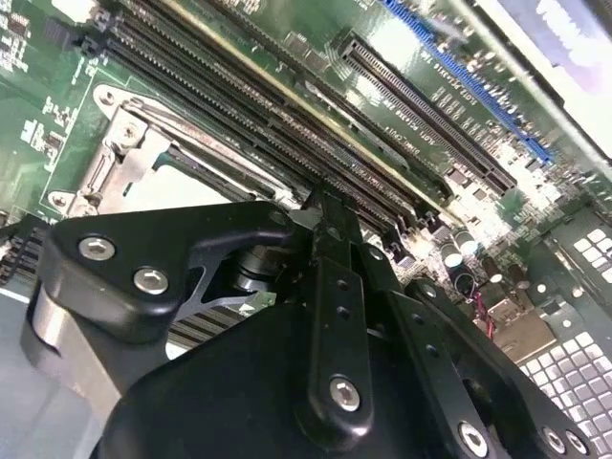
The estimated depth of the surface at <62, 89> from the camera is 0.139 m.
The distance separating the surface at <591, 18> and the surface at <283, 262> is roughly 0.088 m.
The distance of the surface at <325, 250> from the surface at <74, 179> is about 0.120 m.
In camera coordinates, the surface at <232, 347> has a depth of 0.072 m.
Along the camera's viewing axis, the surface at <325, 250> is 0.112 m out.
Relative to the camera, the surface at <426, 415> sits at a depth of 0.070 m.
